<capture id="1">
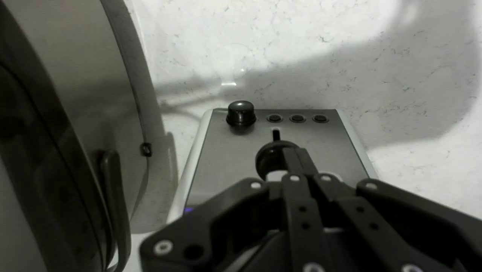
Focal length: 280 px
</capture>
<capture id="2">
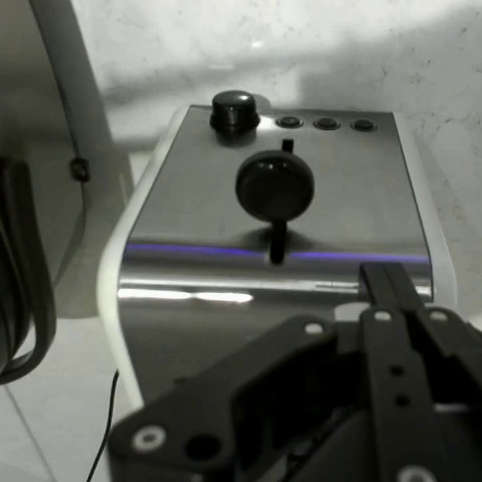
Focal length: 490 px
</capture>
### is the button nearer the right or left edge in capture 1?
Right.

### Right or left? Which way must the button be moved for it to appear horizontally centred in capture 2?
Left.

